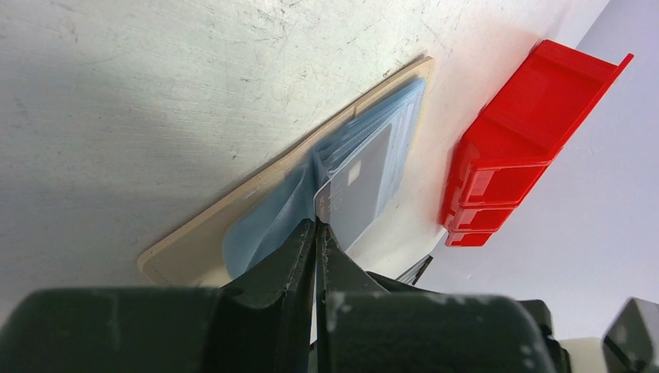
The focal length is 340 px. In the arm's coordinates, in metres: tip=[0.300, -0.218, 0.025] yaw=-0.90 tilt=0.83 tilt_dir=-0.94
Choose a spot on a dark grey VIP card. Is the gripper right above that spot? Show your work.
Dark grey VIP card: pixel (346, 197)
Spot straight below the gripper: (288, 205)
Gap right in the image: about 0.025 m
Gap up in the image: about -0.004 m
Image right, in the arm's axes = (cos(yaw), sin(yaw)) = (cos(-0.90), sin(-0.90)) = (0.622, -0.783)
Image up, in the arm's axes = (-sin(yaw), cos(yaw)) = (0.783, 0.622)
Move = gap right * image right + gap up * image up = 0.025 * (0.622, -0.783) + (-0.004) * (0.783, 0.622) = (0.012, -0.022) m
Target = tip + move = (0.300, -0.218) + (0.012, -0.022) = (0.312, -0.240) m
Length of the move = sqrt(0.012^2 + (-0.022)^2) = 0.025 m
Lined up (within 0.02 m)? 0.025 >= 0.02, so no
